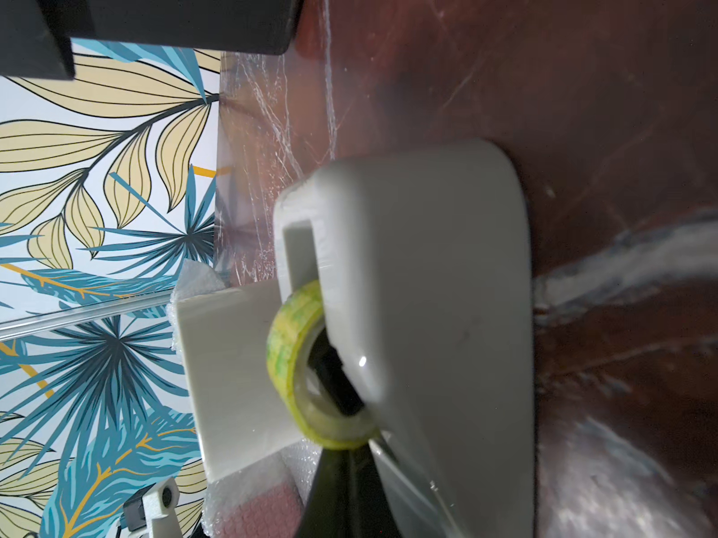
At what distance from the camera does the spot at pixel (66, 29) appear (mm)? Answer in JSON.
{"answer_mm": 113}
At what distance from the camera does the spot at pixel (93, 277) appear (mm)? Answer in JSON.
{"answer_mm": 661}
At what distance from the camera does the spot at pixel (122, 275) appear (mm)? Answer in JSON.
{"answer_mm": 701}
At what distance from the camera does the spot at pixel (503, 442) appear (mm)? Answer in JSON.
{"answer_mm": 79}
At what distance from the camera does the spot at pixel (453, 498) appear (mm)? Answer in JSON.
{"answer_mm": 73}
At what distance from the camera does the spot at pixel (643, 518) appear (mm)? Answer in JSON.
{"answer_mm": 69}
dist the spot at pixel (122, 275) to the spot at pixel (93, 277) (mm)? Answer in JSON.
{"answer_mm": 54}
